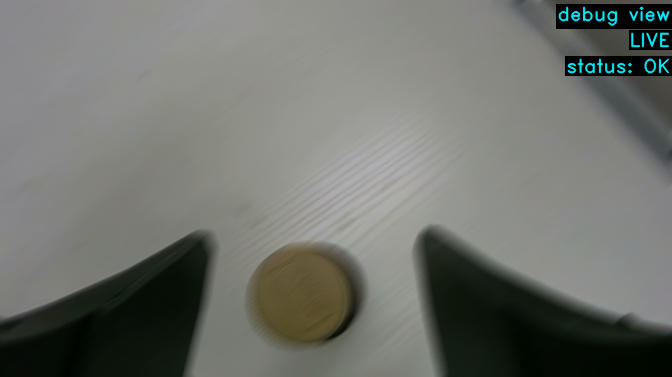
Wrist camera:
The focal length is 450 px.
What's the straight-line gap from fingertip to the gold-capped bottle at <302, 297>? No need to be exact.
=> The straight-line distance between the gripper tips and the gold-capped bottle at <302, 297> is 1 inch.
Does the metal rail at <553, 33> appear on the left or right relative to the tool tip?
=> Measured against the claw, the metal rail at <553, 33> lies right.
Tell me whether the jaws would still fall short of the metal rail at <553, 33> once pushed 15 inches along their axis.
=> No
